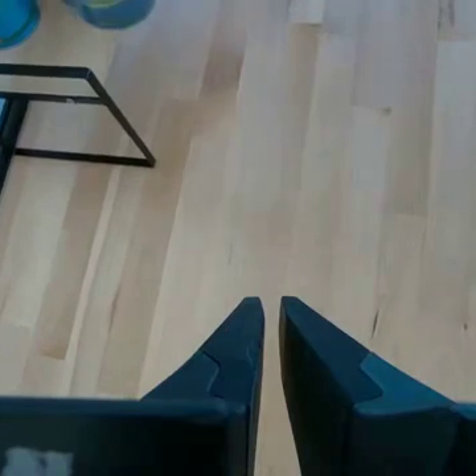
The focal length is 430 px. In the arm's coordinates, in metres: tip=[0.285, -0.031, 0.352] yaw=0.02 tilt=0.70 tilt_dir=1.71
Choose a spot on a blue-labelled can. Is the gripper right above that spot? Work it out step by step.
Blue-labelled can: pixel (3, 20)
Spot straight below the gripper: (275, 378)
Error right in the picture ≈ -0.243 m
Error up in the picture ≈ 0.313 m
Picture right, in the arm's axes = (cos(yaw), sin(yaw)) = (cos(0.02), sin(0.02)) = (1.000, 0.020)
Picture up, in the arm's axes = (-sin(yaw), cos(yaw)) = (-0.020, 1.000)
Move = error right × picture right + error up × picture up = -0.243 × (1.000, 0.020) + 0.313 × (-0.020, 1.000) = (-0.249, 0.308) m
Goal = tip + move = (0.285, -0.031) + (-0.249, 0.308) = (0.036, 0.277) m
Distance to move = √((-0.249)² + 0.308²) = 0.396 m
Lined up (within 0.02 m)? 0.396 ≥ 0.02, so no
